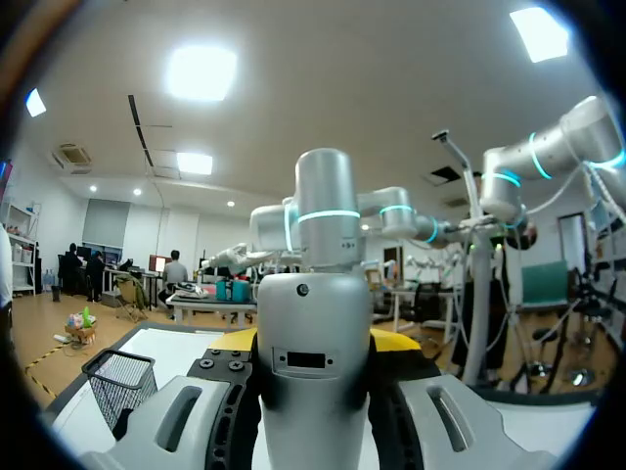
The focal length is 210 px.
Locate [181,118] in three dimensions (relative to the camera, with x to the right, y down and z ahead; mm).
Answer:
(-1614, -1457, 1726)

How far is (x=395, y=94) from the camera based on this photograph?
1521mm

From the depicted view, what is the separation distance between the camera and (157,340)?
0.399 metres

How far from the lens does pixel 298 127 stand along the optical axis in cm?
217.5

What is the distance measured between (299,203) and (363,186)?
11.694ft

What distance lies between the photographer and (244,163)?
2.921 meters

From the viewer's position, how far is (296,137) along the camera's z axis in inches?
93.10

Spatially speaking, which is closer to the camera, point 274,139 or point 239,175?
point 274,139

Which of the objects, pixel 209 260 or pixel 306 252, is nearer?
pixel 306 252

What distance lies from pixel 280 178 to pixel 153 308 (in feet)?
12.647

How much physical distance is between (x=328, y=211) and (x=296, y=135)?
241.7 centimetres

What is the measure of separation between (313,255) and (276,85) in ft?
6.452

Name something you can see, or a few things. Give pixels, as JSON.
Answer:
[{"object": "probe", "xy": [313, 353]}, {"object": "basket", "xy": [117, 387]}]

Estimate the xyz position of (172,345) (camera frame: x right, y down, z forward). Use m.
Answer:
(-0.389, 0.275, 0.402)

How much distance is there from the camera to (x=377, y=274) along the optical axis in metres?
4.403

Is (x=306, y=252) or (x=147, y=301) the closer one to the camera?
(x=306, y=252)

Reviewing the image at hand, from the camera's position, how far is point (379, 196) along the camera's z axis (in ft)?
2.439

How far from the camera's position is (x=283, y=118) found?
2.013m
